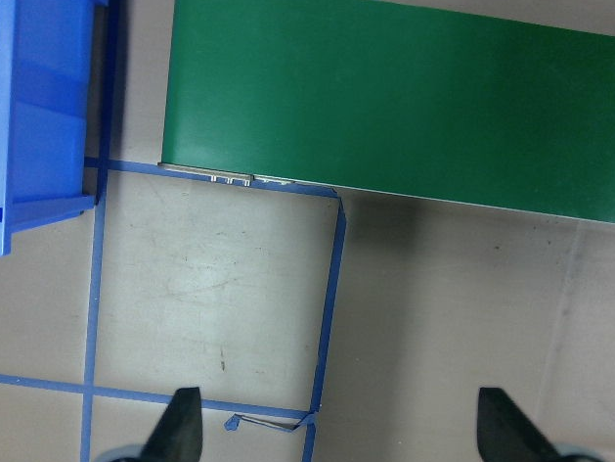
Input: depth from camera for the spot at pixel 154,280
Output: Roughly 46.4 centimeters.
Input: I'm trying to figure out if the spot at pixel 560,78 or the spot at pixel 124,207 is closer to the camera. Which?
Output: The spot at pixel 560,78.
Input: Can you tell how far the spot at pixel 318,152 is from the camera?
Output: Roughly 37.5 centimeters.
Input: What's the camera depth reading for the spot at pixel 326,338?
Output: Roughly 47.3 centimeters.
Input: depth of the spot at pixel 109,70
Output: Roughly 43.1 centimeters.
